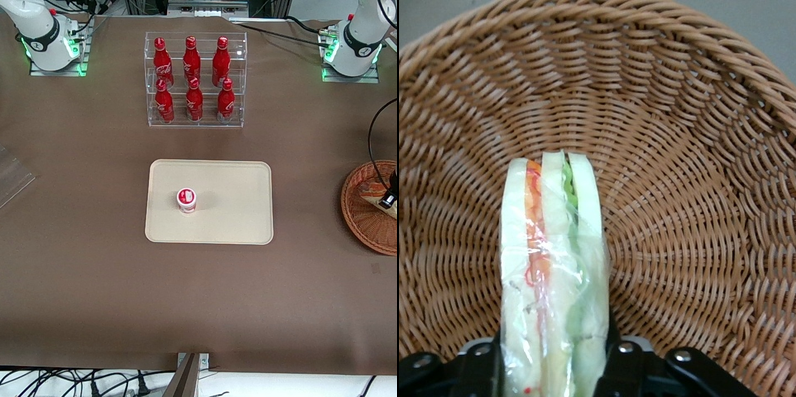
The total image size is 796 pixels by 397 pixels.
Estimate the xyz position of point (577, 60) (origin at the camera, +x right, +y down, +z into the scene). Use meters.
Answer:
(-0.012, -0.083, 0.191)

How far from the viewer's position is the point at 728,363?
0.20 meters

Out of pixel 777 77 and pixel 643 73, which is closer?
pixel 777 77

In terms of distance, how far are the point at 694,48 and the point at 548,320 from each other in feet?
0.50

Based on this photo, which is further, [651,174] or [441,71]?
[651,174]

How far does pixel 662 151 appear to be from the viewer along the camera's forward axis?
8.14 inches

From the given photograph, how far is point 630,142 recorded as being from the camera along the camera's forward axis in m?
0.21

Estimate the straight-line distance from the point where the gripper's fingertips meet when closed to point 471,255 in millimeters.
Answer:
82

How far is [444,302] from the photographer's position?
0.21 meters

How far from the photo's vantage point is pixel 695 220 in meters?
0.21

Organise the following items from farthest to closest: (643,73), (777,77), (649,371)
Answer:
(643,73)
(777,77)
(649,371)

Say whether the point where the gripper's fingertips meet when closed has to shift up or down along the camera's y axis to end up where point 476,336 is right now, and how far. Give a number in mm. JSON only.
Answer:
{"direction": "down", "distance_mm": 37}

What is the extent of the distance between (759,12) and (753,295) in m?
0.19

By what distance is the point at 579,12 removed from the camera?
167mm

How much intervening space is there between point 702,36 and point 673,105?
0.148 feet

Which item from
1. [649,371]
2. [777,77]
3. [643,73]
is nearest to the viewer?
[649,371]

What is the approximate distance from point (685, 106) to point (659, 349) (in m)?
0.15

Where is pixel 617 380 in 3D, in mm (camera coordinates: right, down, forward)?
(6, 52, 91)

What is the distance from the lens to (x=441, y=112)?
19.2 centimetres

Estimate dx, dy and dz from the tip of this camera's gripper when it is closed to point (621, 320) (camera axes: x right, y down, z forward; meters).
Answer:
(0.035, 0.024, 0.045)

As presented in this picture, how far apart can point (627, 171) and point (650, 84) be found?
0.179ft

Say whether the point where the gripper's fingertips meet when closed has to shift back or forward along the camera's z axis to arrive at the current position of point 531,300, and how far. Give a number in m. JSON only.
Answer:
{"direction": "back", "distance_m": 0.036}

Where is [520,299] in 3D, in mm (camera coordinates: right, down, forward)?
(-31, 40, 127)

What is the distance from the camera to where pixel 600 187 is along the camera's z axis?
0.691ft

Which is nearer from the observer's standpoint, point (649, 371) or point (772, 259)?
point (649, 371)

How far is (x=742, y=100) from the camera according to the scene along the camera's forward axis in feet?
0.57

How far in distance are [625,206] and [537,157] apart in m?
0.07
